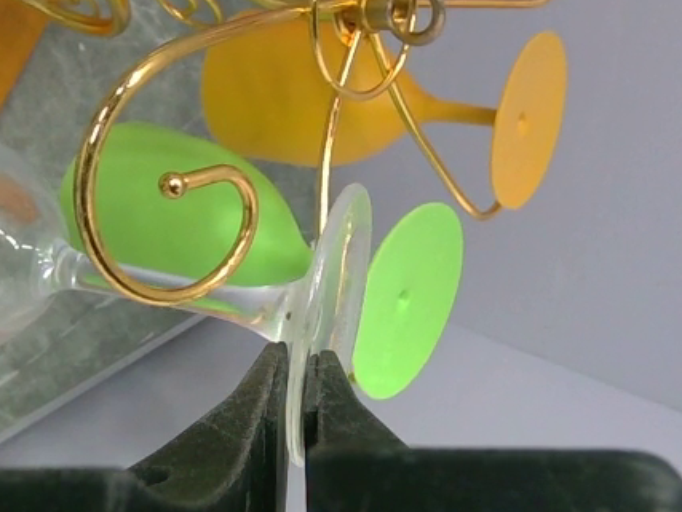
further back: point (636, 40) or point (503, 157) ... point (636, 40)
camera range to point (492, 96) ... 22 inches
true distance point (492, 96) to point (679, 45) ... 6 inches
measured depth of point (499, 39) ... 21 inches
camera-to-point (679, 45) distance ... 18 inches
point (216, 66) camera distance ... 13 inches
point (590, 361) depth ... 23 inches
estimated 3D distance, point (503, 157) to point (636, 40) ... 11 inches
